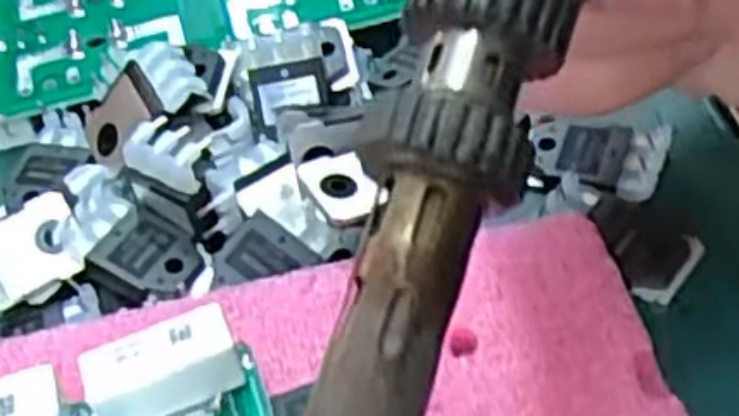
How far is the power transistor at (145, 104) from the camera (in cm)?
21.6
